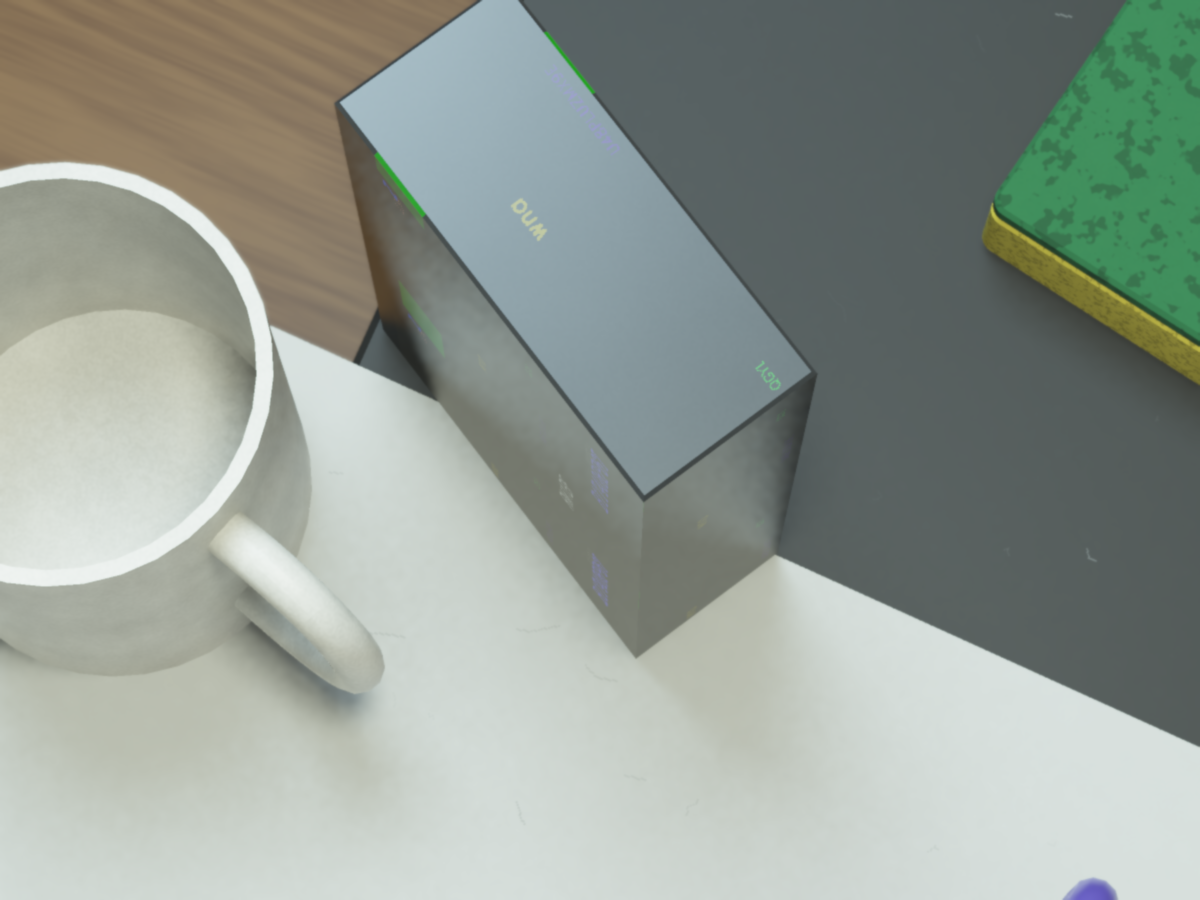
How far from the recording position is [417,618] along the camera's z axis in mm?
837

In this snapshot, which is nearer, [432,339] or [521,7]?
[521,7]

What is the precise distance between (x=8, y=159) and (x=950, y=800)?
784 mm

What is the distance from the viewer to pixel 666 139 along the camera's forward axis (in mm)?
860

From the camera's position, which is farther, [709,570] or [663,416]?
[709,570]

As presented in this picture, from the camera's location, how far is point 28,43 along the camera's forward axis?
1.538 m

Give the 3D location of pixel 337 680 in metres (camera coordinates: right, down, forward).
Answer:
(-0.052, 0.046, 0.785)

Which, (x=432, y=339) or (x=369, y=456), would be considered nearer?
(x=432, y=339)

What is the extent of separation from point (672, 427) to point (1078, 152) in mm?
180

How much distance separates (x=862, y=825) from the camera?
2.714ft

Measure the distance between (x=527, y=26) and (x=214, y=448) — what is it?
6.94 inches

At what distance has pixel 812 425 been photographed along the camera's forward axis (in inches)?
33.32

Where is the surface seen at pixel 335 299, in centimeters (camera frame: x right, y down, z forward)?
(-10.1, -5.8, 151.5)

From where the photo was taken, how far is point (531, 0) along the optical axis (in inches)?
34.15

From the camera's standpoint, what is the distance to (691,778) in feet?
2.721

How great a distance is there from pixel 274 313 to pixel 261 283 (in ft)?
0.042

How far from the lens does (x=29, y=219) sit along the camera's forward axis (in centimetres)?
77.5
